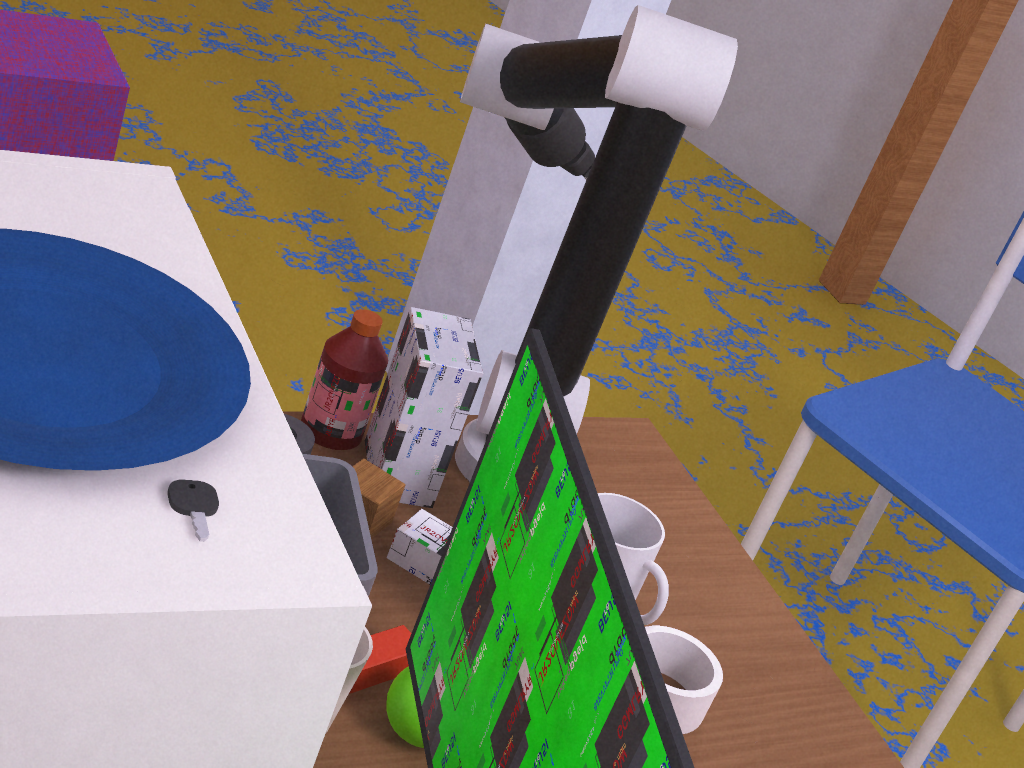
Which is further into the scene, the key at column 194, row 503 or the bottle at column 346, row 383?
The bottle.
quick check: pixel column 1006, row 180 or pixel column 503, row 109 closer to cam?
Pixel column 503, row 109.
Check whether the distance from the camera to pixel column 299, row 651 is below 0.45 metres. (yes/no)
No.
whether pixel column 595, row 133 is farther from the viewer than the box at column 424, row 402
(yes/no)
Yes.
